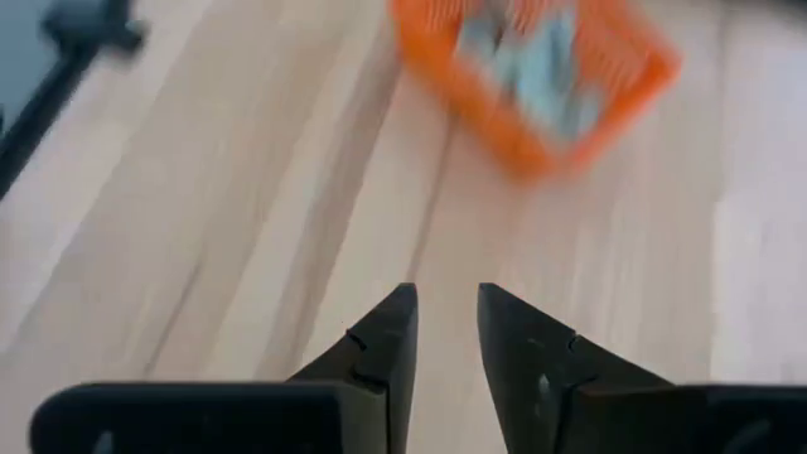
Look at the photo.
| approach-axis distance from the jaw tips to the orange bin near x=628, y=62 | 18.0 centimetres. |
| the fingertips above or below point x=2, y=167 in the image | Below. |
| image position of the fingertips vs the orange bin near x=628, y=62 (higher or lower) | Lower. |
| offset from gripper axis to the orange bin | 12.9 centimetres to the right and 6.5 centimetres up. |
